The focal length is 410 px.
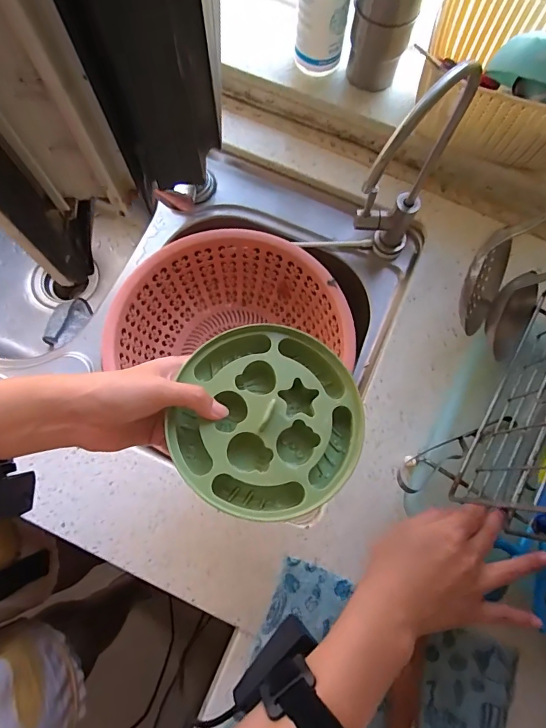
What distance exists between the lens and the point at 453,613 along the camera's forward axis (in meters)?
0.325

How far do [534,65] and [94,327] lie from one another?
1.875 ft

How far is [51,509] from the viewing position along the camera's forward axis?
1.398ft

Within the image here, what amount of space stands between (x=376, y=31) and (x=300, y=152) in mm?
156

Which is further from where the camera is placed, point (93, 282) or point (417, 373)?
point (93, 282)

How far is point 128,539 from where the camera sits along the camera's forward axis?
1.377ft

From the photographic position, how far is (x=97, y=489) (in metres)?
0.430

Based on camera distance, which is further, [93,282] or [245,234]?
[93,282]

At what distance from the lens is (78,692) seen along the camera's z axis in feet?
1.757

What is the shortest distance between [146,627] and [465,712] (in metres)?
0.924

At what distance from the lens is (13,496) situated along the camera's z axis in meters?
0.312

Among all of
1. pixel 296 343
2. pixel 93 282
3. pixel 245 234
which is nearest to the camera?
pixel 296 343

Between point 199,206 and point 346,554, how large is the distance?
0.463 m

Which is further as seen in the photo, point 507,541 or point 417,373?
point 417,373

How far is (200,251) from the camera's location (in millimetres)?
549

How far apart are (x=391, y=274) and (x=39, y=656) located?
65.2cm

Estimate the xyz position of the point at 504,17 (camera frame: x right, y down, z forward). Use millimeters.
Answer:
(269, -404, 465)

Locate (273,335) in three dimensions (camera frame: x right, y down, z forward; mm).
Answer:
(1, -26, 349)

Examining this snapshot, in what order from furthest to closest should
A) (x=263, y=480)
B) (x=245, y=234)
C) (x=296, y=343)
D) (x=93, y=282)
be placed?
(x=93, y=282)
(x=245, y=234)
(x=296, y=343)
(x=263, y=480)

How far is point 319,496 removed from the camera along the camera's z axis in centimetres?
30.9

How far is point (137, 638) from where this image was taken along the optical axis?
1.056m

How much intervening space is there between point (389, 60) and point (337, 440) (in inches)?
18.07

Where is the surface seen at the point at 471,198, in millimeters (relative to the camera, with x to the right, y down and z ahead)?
(269, -226, 549)
